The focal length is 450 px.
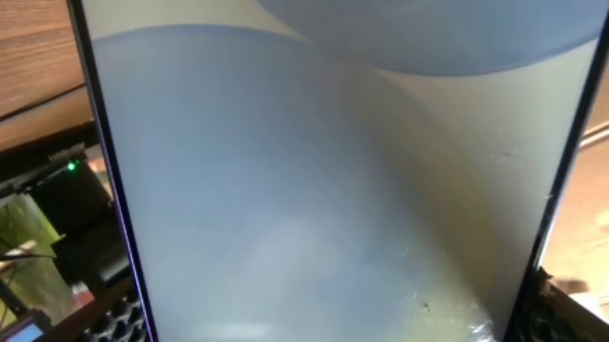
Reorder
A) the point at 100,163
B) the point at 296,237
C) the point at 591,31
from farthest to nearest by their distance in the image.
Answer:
1. the point at 100,163
2. the point at 296,237
3. the point at 591,31

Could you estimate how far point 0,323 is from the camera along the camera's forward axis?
142.1 centimetres

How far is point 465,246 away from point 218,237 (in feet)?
0.15

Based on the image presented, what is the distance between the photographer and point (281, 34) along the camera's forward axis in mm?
63

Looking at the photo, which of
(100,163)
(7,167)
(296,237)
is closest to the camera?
(296,237)

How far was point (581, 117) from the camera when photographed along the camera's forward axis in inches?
2.70

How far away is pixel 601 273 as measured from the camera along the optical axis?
0.86 metres

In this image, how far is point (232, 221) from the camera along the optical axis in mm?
81

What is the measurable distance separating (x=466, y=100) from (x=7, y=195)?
47.0 cm

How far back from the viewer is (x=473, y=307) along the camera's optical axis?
8.9 centimetres

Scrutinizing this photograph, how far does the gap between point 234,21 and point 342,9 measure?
0.01 metres

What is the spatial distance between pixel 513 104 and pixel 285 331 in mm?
63

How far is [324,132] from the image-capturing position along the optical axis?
0.07 meters

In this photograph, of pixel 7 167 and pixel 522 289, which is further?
pixel 7 167

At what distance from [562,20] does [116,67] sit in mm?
64

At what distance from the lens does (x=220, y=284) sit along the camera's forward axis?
0.292ft

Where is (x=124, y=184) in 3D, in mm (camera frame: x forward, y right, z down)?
(77, -30, 2)

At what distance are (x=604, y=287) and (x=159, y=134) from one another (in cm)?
102.1

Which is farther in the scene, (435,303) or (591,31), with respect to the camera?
(435,303)

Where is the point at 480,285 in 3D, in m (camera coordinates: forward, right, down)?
(0.086, 0.033, 0.022)

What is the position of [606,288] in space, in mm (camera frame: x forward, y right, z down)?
(866, 580, 225)

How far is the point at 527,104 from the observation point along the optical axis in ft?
0.22

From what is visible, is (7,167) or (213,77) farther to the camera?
(7,167)
